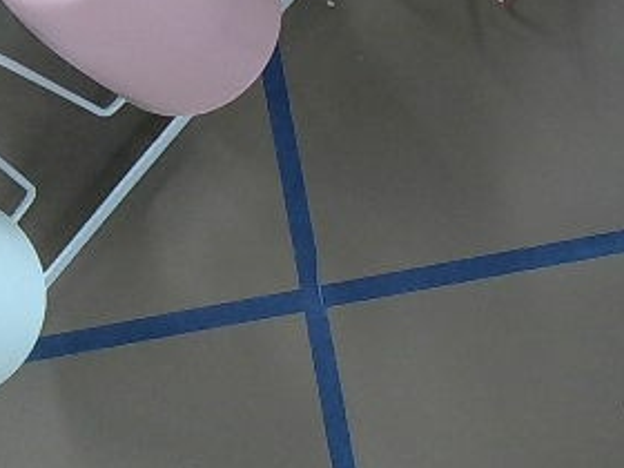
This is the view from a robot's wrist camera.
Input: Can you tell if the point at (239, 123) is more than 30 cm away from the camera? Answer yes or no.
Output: yes
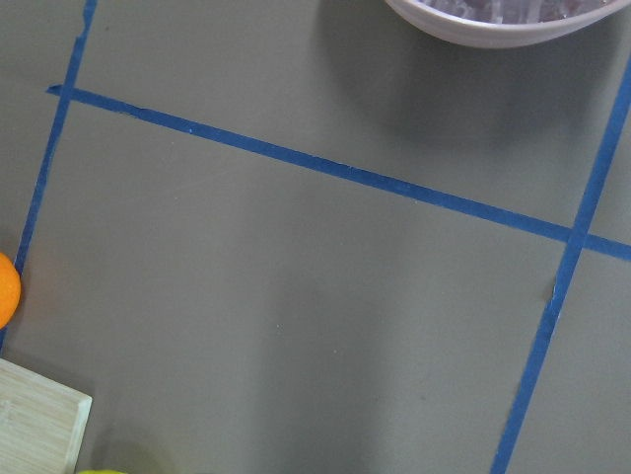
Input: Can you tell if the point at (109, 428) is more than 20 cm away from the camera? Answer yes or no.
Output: yes
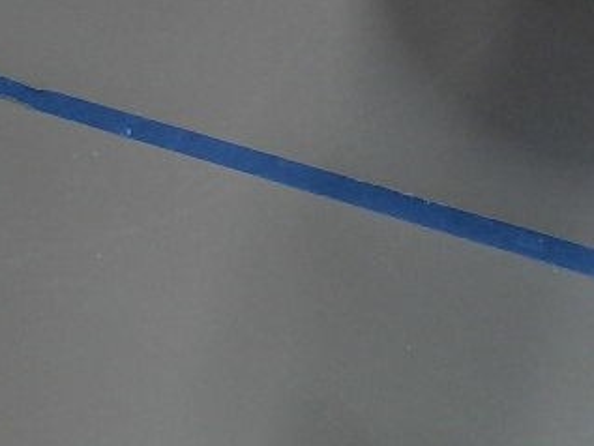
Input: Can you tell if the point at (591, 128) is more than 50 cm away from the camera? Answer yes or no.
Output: no
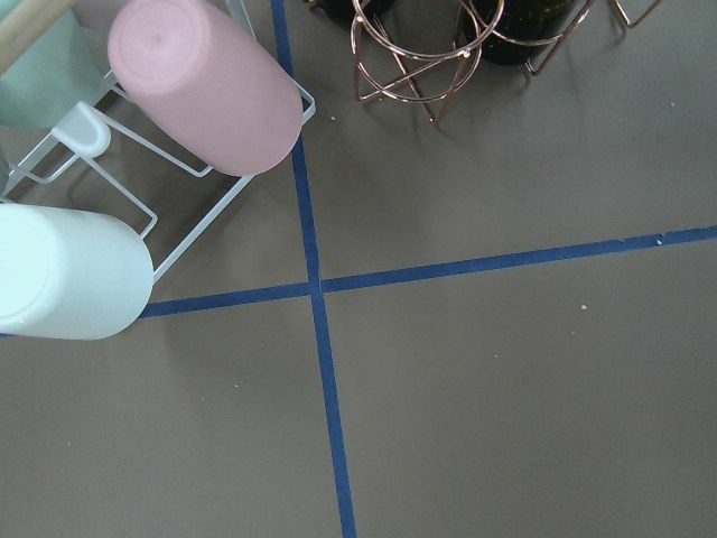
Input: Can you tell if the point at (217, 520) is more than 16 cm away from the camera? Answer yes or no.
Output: yes
